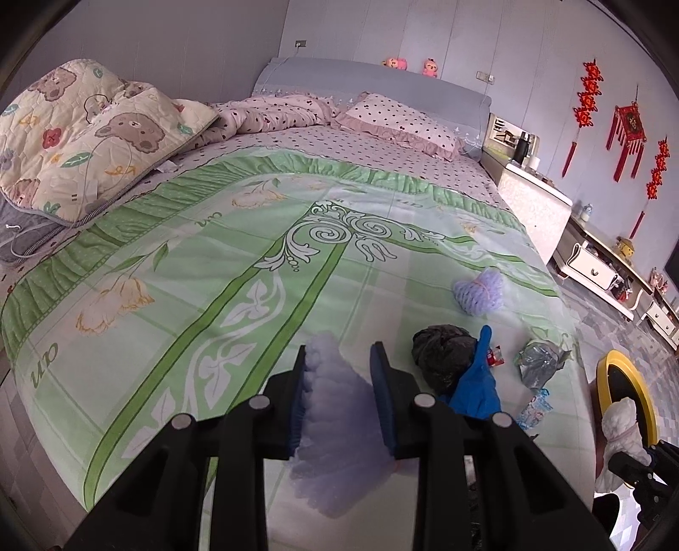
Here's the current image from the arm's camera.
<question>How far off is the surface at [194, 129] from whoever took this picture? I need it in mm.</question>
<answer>I'd estimate 710mm.</answer>
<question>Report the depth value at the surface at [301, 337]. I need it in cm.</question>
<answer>25.8cm or so.</answer>
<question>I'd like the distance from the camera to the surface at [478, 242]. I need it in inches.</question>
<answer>Looks like 19.2in.</answer>
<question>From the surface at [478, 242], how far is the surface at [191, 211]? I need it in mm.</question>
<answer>approx 576mm</answer>
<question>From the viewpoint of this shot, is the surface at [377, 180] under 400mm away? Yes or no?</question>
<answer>No</answer>
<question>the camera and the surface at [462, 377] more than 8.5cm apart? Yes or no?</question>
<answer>Yes</answer>
